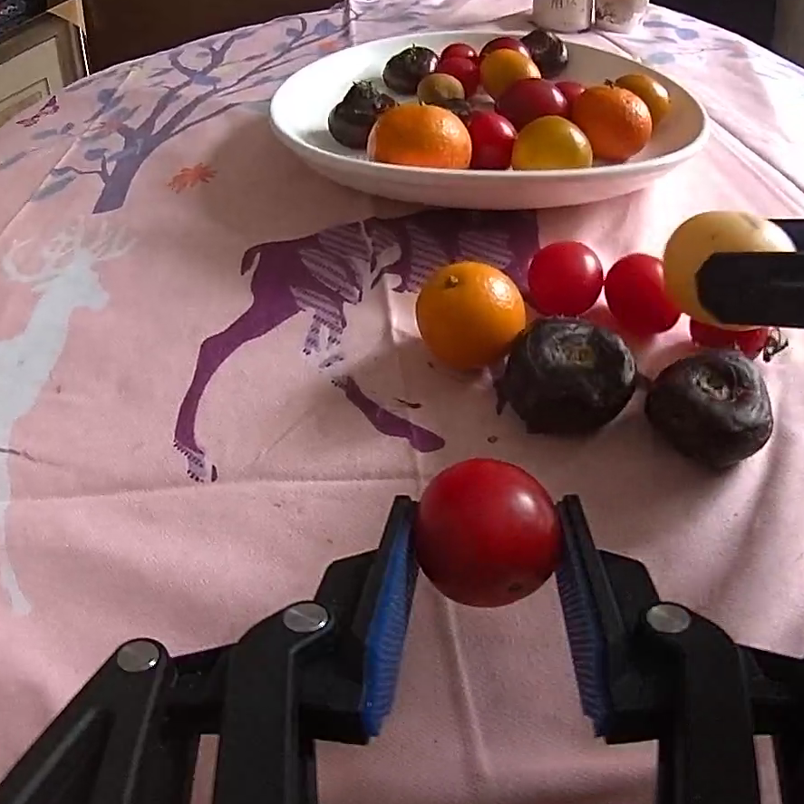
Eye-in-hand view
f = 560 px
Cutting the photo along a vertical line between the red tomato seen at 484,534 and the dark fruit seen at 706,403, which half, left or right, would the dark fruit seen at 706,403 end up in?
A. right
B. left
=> A.
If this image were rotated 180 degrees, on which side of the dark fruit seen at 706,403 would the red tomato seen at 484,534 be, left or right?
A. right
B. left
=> A.
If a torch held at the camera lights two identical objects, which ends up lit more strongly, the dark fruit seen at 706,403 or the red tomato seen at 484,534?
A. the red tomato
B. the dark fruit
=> A.
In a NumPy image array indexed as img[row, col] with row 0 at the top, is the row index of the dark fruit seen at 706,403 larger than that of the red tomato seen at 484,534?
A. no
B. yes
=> A.
